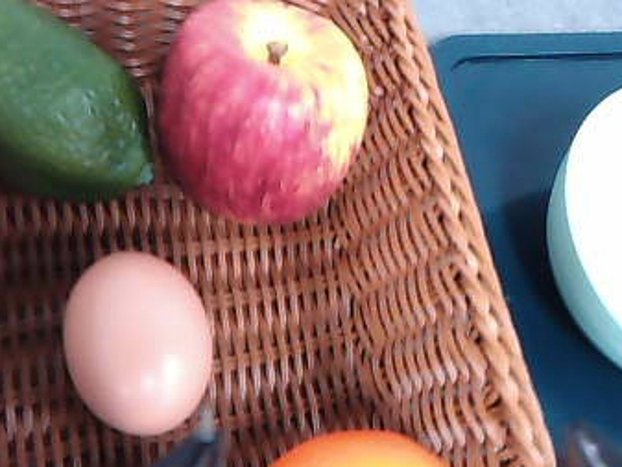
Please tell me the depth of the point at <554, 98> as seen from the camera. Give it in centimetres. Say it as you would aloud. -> Forty centimetres.
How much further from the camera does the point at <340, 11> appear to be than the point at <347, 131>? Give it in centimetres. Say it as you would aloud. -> Five centimetres.
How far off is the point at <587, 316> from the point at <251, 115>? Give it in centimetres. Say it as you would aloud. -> Fifteen centimetres.
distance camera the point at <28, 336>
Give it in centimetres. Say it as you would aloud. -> Twenty-nine centimetres.
